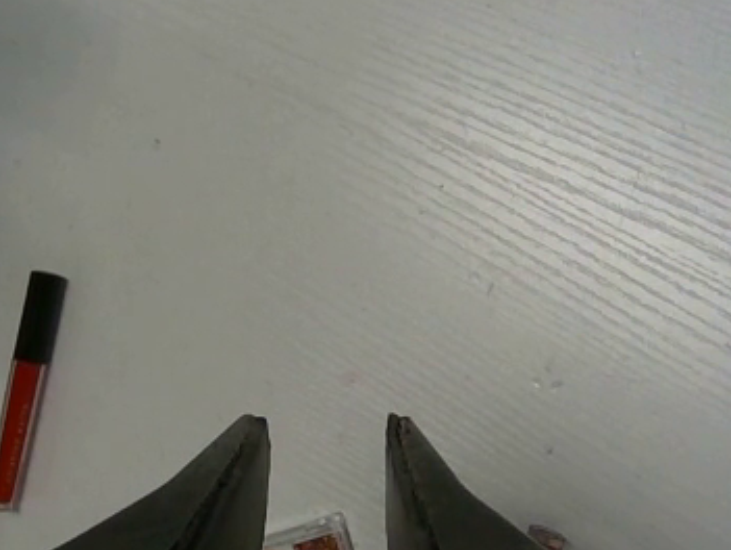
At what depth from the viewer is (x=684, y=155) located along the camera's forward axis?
27.8 centimetres

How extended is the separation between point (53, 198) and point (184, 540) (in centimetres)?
29.9

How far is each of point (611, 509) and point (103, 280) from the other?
0.727 feet

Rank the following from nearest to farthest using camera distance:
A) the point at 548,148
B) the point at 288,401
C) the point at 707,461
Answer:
the point at 707,461 → the point at 548,148 → the point at 288,401

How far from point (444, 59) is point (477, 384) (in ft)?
0.39

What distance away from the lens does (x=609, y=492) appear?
0.27 metres

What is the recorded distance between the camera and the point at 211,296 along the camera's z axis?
0.33 m

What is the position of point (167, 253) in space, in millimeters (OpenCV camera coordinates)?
(-81, -8, 336)

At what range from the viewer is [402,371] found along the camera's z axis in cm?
30.0

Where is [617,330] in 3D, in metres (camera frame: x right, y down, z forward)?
(0.086, 0.019, 0.279)

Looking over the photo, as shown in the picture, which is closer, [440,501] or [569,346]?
[440,501]

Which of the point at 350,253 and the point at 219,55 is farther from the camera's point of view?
the point at 219,55

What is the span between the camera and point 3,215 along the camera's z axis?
0.36 metres

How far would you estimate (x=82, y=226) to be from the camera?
1.148 ft

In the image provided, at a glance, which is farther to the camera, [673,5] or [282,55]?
[282,55]

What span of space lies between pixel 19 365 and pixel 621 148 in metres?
0.26

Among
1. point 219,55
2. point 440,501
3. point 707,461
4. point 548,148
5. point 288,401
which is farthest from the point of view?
point 219,55

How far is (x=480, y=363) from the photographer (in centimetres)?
29.2

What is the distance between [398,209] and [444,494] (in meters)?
0.21

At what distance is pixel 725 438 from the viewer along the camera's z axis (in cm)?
26.4

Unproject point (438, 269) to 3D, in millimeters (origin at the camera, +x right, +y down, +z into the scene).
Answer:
(27, -1, 300)

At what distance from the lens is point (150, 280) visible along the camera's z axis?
13.28 inches

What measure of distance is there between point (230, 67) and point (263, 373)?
0.12 metres
